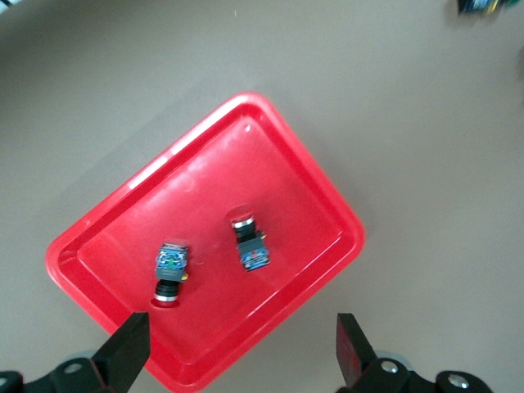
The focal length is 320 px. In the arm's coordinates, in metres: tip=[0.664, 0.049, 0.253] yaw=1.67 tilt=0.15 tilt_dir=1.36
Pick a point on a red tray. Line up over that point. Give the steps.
Red tray: pixel (270, 164)
Going straight down, the gripper lands at: (229, 223)
Error right in the image: about 0.059 m
Error up in the image: about 0.075 m
Image right, in the arm's axes = (cos(yaw), sin(yaw)) = (cos(1.67), sin(1.67)) = (-0.099, 0.995)
Image up, in the arm's axes = (-sin(yaw), cos(yaw)) = (-0.995, -0.099)
Move = error right * image right + error up * image up = 0.059 * (-0.099, 0.995) + 0.075 * (-0.995, -0.099) = (-0.080, 0.051) m
Target = tip + move = (0.664, 0.049) + (-0.080, 0.051) = (0.584, 0.100) m
Length of the move = sqrt((-0.080)^2 + 0.051^2) = 0.095 m
Lined up to begin with (within 0.02 m)? 0.095 >= 0.02, so no
